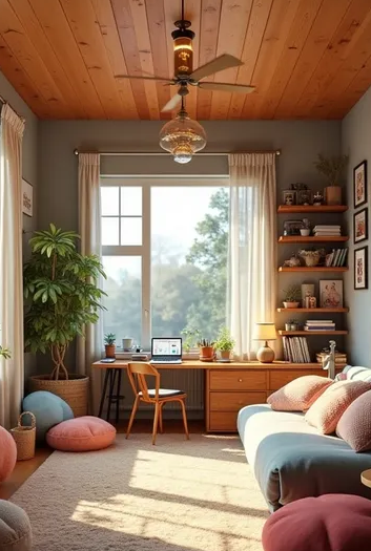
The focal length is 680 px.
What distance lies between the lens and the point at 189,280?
7.01m

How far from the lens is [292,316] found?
22.3 ft

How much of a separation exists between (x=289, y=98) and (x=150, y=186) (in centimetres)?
171

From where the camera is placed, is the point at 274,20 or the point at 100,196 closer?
the point at 274,20

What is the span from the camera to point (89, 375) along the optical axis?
21.9 ft

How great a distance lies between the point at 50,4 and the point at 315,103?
9.63 feet

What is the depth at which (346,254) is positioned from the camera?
21.4ft

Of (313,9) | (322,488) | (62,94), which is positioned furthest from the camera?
(62,94)

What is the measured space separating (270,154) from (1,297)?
10.0 feet

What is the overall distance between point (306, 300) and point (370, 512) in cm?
372

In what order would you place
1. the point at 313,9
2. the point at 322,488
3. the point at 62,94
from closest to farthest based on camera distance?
the point at 322,488 < the point at 313,9 < the point at 62,94

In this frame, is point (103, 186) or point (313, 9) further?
point (103, 186)

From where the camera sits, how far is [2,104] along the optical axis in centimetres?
540

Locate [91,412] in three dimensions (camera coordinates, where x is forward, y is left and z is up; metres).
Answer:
(6.65, 0.91, -1.34)

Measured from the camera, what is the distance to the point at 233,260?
6.76 metres

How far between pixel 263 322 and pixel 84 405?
1.88m

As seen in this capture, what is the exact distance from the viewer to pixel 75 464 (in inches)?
200

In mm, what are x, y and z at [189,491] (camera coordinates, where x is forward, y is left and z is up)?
(4374, -27, -1386)

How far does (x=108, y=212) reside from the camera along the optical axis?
702cm

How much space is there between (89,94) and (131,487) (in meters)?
3.39

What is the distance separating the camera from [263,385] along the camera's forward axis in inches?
244

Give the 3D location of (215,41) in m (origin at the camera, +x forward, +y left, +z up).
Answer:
(4.74, -0.21, 1.63)
